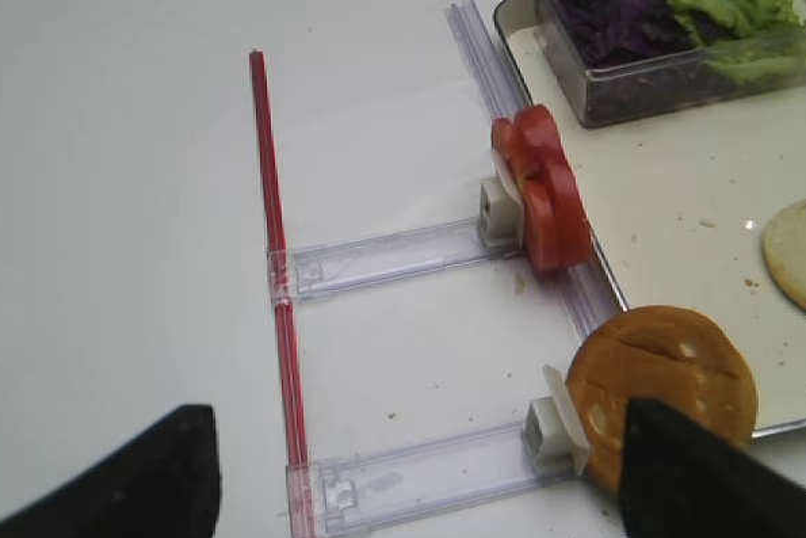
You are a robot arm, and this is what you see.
Which way should the end effector shift to line up with the red strip, left or right?
Left
Camera distance of the red strip?
Approximately 352 millimeters
